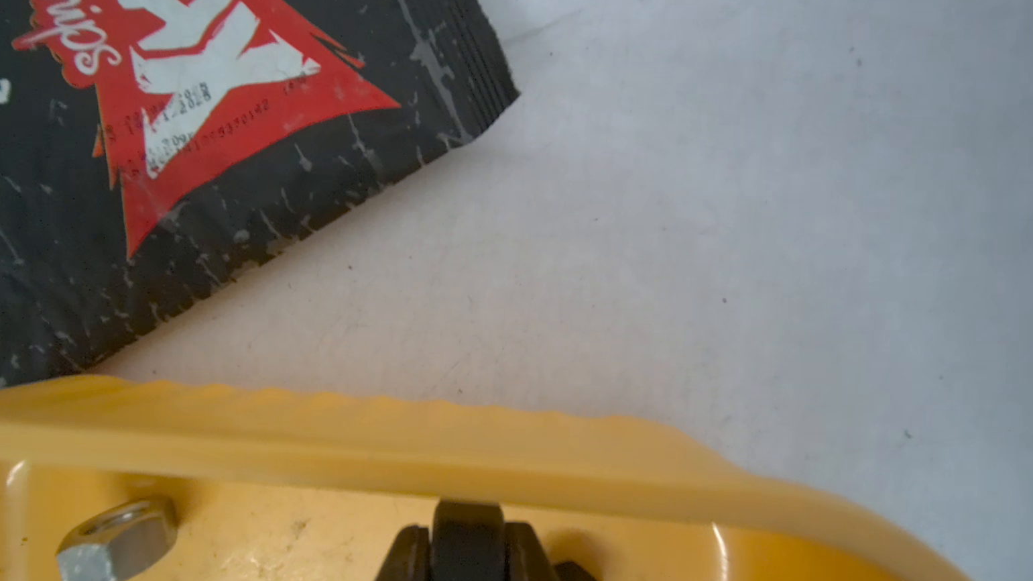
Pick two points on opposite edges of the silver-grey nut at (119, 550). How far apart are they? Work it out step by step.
Physical span ≈ 1.9 cm
Opposite edges: (101, 513), (132, 575)
Apparent span = √((132 − 101)² + (575 − 513)²) = 69 px
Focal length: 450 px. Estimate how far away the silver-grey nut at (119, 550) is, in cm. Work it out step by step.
Depth = focal length × physical span ÷ apparent span = 450 × 1.9 ÷ 69 = 12.4 cm
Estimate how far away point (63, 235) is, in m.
0.122
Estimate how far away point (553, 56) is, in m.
0.120
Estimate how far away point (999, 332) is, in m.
0.120
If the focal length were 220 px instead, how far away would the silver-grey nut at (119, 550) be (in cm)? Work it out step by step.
Depth = focal length × physical span ÷ apparent span = 220 × 1.9 ÷ 69 = 6.1 cm
